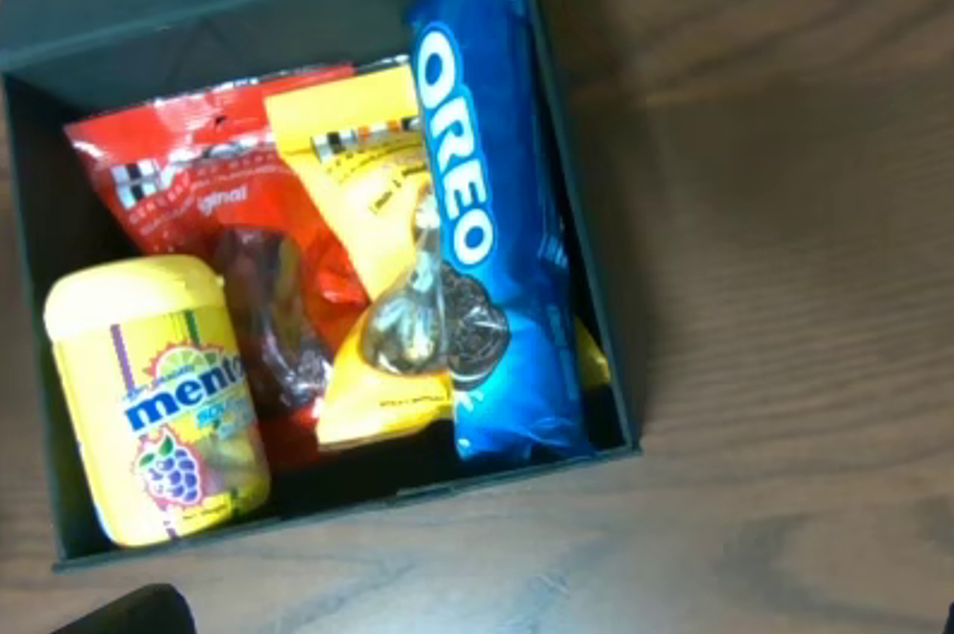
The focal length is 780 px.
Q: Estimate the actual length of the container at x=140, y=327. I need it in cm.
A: around 9.0 cm
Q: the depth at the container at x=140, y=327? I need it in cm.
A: The container at x=140, y=327 sits about 24.6 cm away.
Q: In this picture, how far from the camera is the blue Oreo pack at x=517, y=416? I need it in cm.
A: I'd say 23.8 cm.
